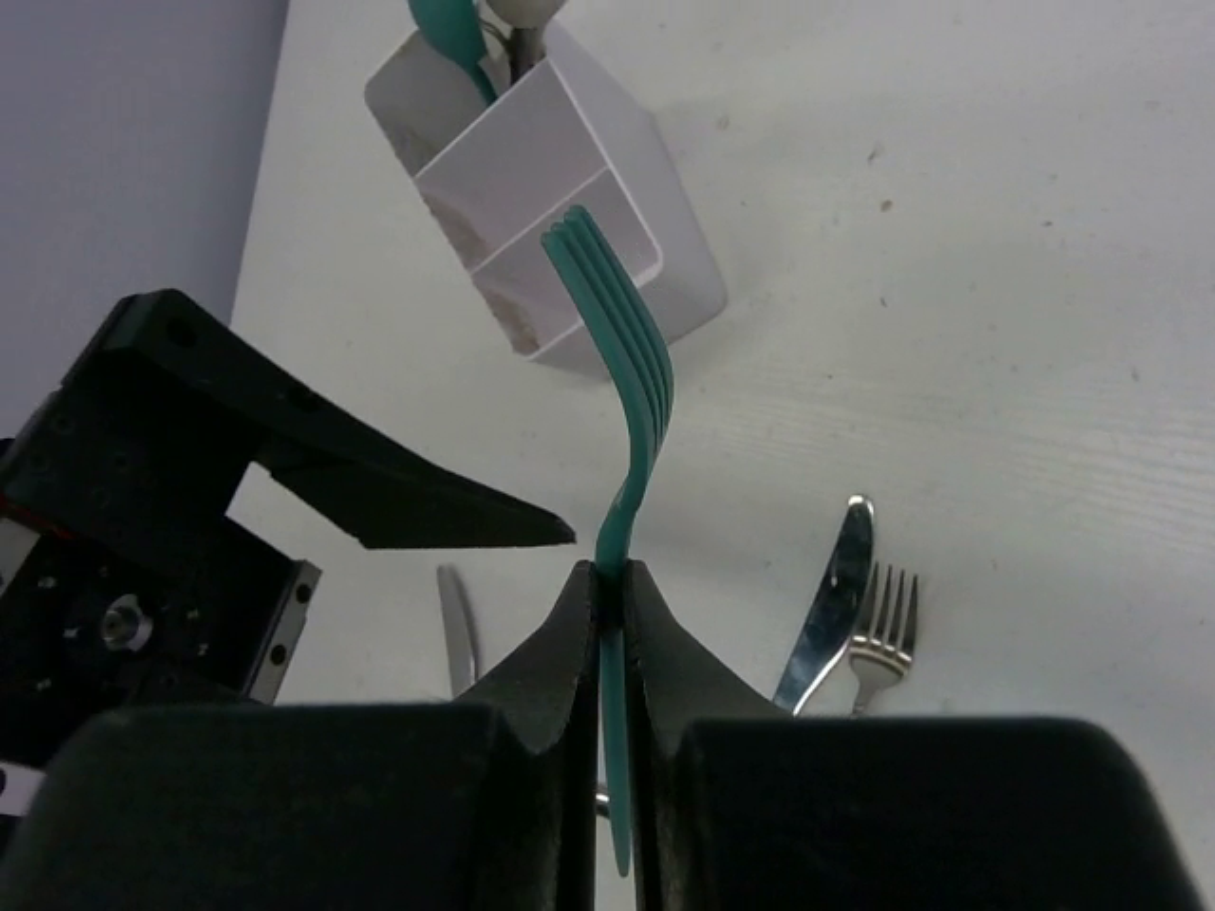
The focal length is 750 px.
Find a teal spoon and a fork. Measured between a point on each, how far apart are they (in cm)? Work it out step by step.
Teal spoon: at (462, 33), depth ≈ 31.9 cm
Fork: at (883, 640), depth ≈ 33.7 cm
Difference across the image ≈ 32.5 cm
Depth difference = 33.7 - 31.9 = 1.8 cm
Distance = √(difference across the image² + depth difference²) = √(32.5² + 1.8²) = 32.5 cm
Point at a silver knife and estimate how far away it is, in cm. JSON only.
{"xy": [821, 646], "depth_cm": 35.3}
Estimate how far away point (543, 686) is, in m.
0.083
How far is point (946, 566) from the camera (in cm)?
32.7
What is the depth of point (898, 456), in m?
0.343
